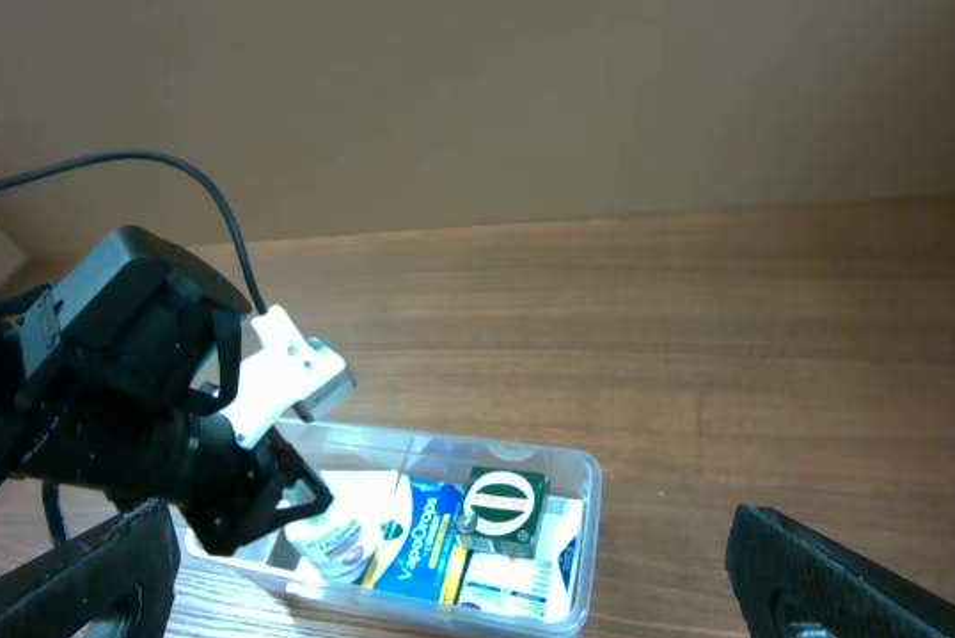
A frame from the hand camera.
Distance from the end of the fingers to the container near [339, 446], please.
17.3 inches

How far in front of the tool tip does the green Zam-Buk box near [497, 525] sit along the gripper's axis, ignoring sideways offset?
10.3 inches

In the left-right direction, how far is the green Zam-Buk box from the fingers?
0.9 inches to the right

